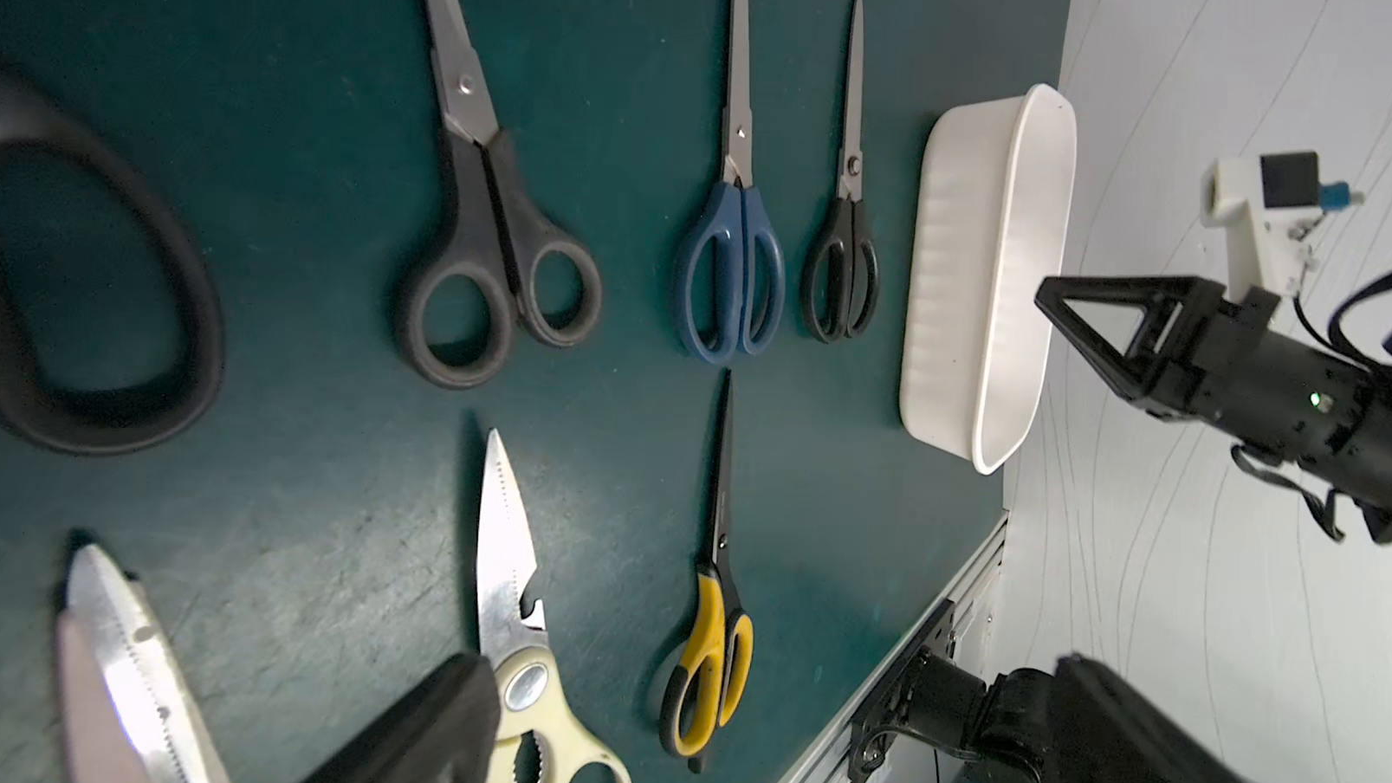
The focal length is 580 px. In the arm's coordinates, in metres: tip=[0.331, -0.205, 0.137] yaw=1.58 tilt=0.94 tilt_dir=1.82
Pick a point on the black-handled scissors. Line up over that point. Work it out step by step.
Black-handled scissors: pixel (163, 398)
Spot straight below the gripper: (425, 475)
Gap right in the image ≈ -0.047 m
Gap up in the image ≈ 0.035 m
Image right, in the arm's axes = (cos(yaw), sin(yaw)) = (cos(1.58), sin(1.58)) = (-0.009, 1.000)
Image up, in the arm's axes = (-sin(yaw), cos(yaw)) = (-1.000, -0.009)
Move = gap right × image right + gap up × image up = -0.047 × (-0.009, 1.000) + 0.035 × (-1.000, -0.009) = (-0.035, -0.047) m
Goal = tip + move = (0.331, -0.205) + (-0.035, -0.047) = (0.296, -0.252) m
Distance to move = √((-0.035)² + (-0.047)²) = 0.059 m
Lined up before the move (within 0.02 m)? 0.059 ≥ 0.02, so no
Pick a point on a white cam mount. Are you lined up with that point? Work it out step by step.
White cam mount: pixel (1272, 200)
Spot straight below the gripper: (425, 475)
Gap right in the image ≈ 0.355 m
Gap up in the image ≈ 0.065 m
Image right, in the arm's axes = (cos(yaw), sin(yaw)) = (cos(1.58), sin(1.58)) = (-0.009, 1.000)
Image up, in the arm's axes = (-sin(yaw), cos(yaw)) = (-1.000, -0.009)
Move = gap right × image right + gap up × image up = 0.355 × (-0.009, 1.000) + 0.065 × (-1.000, -0.009) = (-0.068, 0.354) m
Goal = tip + move = (0.331, -0.205) + (-0.068, 0.354) = (0.263, 0.149) m
Distance to move = √((-0.068)² + 0.354²) = 0.360 m
Lined up (within 0.02 m)? 0.360 ≥ 0.02, so no
